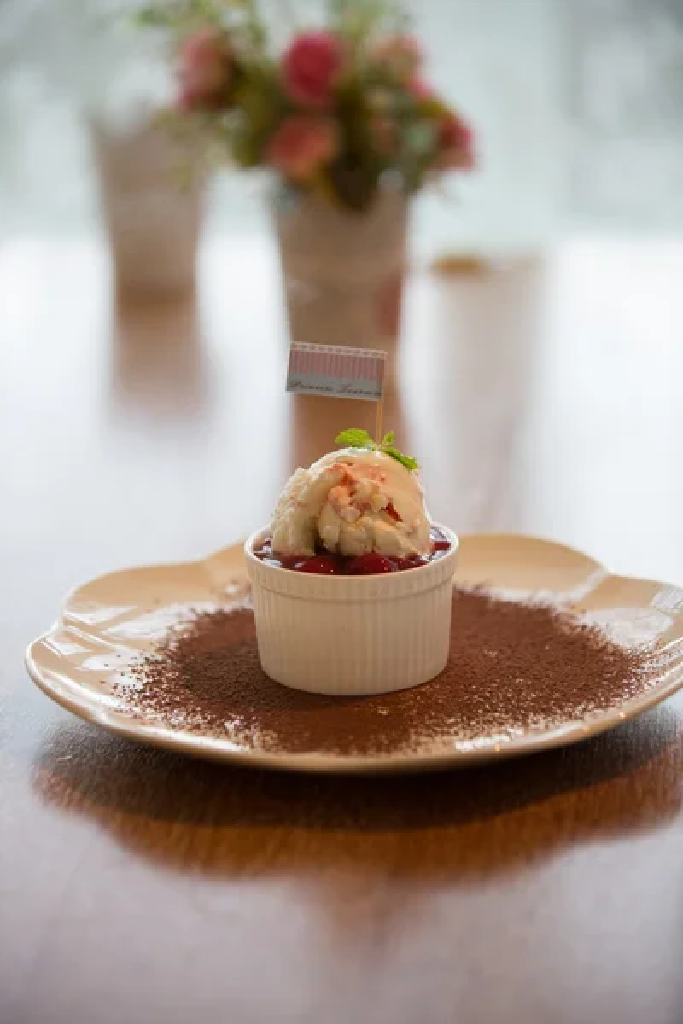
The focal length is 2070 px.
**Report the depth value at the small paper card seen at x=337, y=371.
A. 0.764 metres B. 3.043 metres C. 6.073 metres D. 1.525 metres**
A

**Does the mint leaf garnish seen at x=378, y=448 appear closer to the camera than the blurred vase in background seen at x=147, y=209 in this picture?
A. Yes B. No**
A

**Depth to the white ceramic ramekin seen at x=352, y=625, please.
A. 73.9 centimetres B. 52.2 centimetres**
A

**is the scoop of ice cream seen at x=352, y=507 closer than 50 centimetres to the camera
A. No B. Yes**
A

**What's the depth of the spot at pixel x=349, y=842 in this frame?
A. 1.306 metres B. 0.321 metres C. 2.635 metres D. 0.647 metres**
D

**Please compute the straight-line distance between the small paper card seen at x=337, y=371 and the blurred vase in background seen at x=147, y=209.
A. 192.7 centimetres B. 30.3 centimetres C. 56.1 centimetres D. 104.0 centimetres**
D

